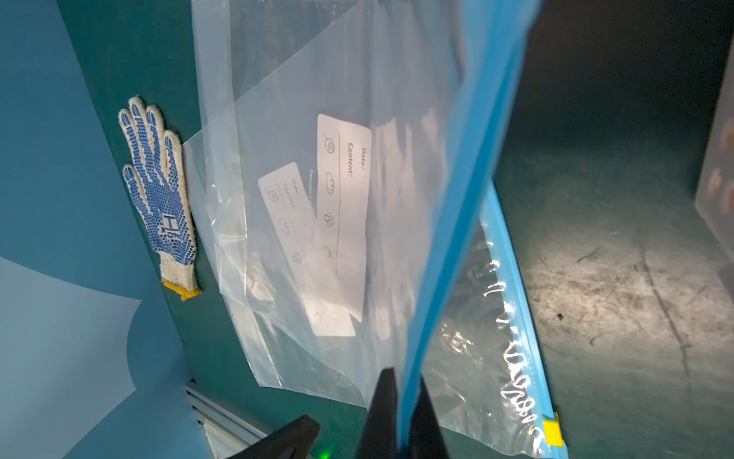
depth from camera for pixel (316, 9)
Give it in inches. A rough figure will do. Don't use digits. Seven inches.
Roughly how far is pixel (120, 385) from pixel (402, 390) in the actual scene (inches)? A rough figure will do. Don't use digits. Twenty-four inches.
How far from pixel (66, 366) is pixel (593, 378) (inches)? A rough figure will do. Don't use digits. Twenty-five inches.
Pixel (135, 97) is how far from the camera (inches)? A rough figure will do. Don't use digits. Thirteen inches.
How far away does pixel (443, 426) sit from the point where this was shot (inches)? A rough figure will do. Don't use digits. Nine inches.
